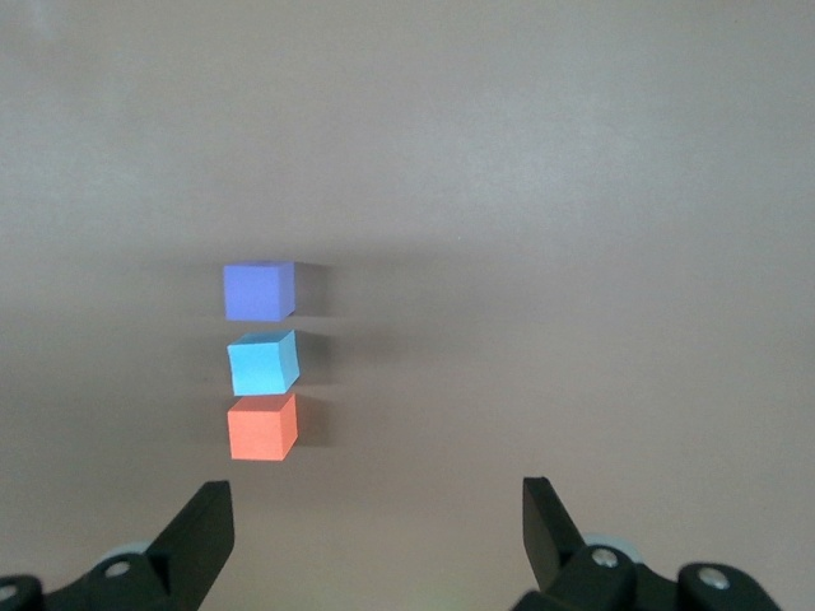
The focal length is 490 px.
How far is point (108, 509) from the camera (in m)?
0.672
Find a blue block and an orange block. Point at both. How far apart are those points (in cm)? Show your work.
Blue block: at (264, 365), depth ≈ 54.1 cm
Orange block: at (261, 419), depth ≈ 56.1 cm
Gap in the image plane ≈ 6.4 cm
Depth gap = 56.1 - 54.1 = 2.0 cm
Straight-line distance = √(gap in the image plane² + depth gap²) = √(6.4² + 2.0²) = 6.7 cm
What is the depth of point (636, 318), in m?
0.566
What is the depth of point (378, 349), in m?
0.596
